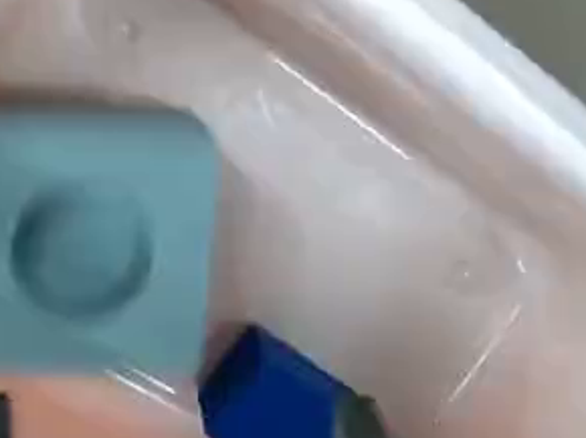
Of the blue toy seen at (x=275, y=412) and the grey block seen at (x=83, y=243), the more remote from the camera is the blue toy.
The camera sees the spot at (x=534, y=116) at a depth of 9.8 inches.
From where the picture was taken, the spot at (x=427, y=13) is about 9.0 inches away.
